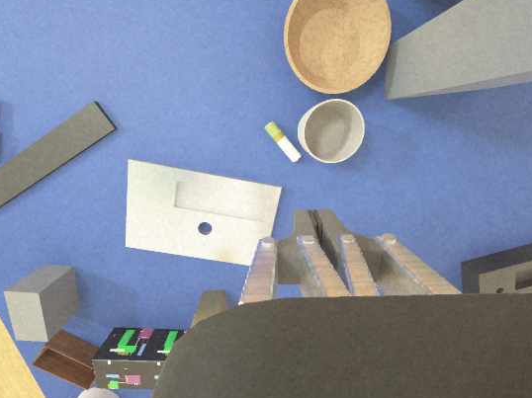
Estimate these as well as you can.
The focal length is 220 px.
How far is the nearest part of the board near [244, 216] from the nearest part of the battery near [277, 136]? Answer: around 2.7 centimeters
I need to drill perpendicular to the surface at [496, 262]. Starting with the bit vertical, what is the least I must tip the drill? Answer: around 90°
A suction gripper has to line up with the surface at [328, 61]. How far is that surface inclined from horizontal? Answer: around 0°
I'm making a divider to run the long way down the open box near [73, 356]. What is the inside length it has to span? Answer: around 7.0 centimeters
